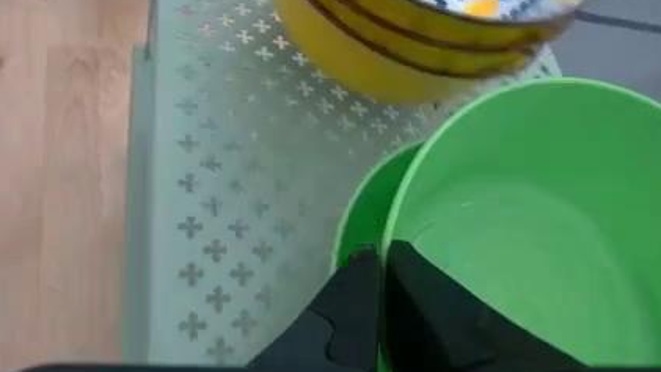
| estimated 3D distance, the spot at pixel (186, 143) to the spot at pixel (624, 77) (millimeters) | 2751 |
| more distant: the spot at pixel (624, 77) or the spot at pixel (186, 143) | spot at pixel (624, 77) |
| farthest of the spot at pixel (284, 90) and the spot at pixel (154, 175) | spot at pixel (284, 90) |
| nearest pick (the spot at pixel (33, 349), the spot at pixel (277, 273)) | spot at pixel (277, 273) |
